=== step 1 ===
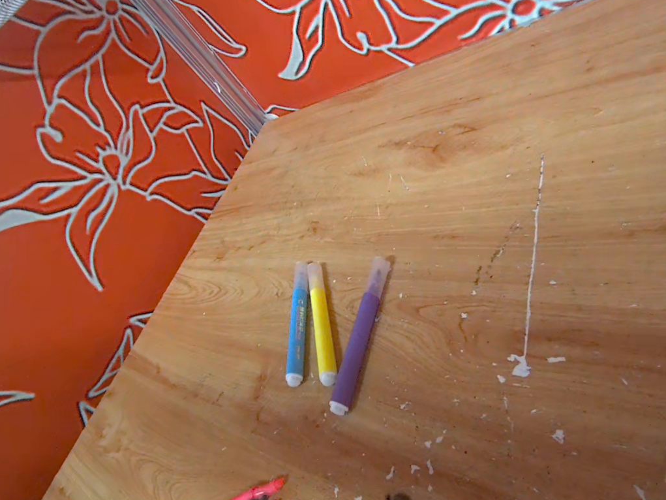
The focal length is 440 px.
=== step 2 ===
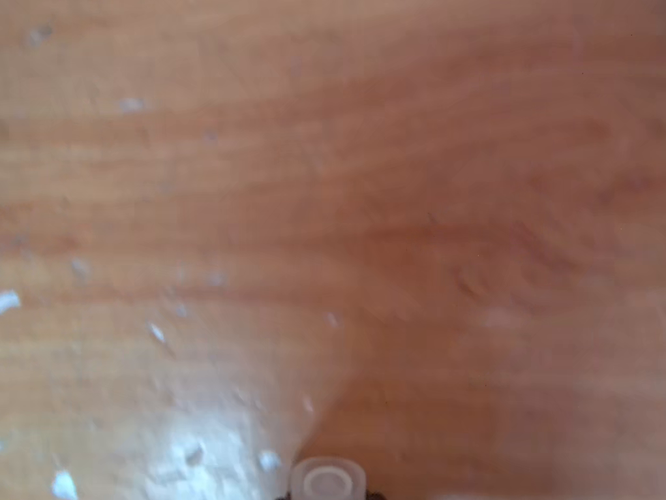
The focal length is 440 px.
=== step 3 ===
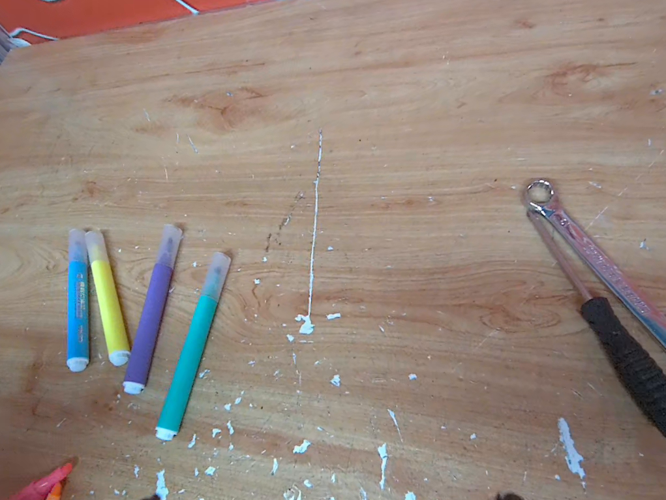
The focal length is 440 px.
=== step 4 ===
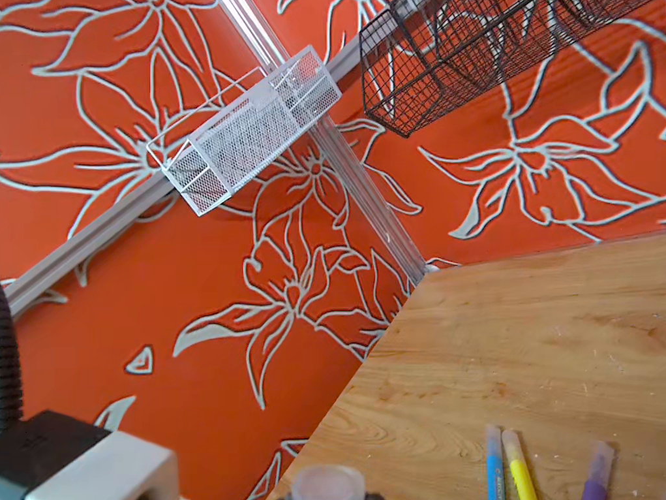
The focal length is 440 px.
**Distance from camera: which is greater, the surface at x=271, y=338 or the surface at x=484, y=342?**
surface at x=271, y=338

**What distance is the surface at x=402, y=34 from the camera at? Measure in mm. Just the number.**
605

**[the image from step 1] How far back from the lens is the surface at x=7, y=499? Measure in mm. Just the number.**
575

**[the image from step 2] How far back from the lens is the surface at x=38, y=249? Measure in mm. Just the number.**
94

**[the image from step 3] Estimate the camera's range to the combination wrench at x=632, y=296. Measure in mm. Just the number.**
258

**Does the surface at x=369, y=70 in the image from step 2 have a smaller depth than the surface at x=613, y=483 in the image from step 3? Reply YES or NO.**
YES

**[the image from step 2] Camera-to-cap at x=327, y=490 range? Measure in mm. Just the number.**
88

